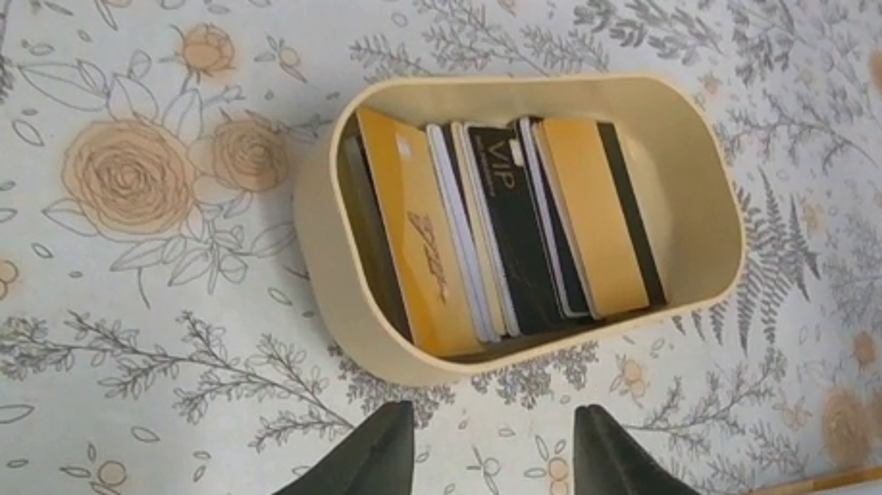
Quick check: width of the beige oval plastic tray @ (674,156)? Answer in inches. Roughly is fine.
4in
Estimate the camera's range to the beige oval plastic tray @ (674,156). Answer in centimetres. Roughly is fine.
38cm
